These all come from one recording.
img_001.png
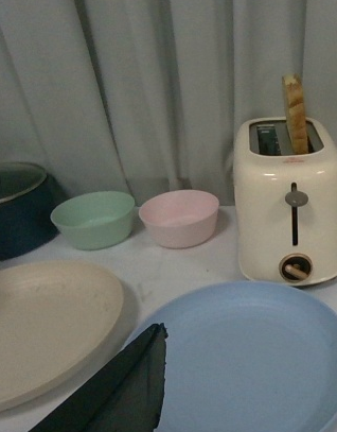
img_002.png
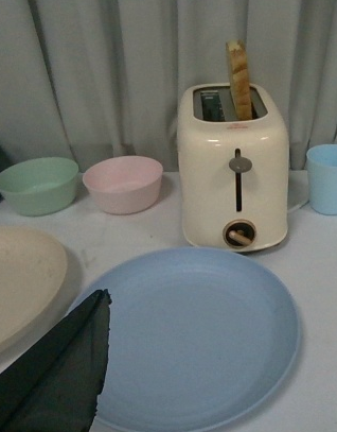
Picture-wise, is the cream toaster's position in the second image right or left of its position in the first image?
left
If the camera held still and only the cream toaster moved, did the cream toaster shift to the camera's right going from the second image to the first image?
yes
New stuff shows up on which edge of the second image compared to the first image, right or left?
right
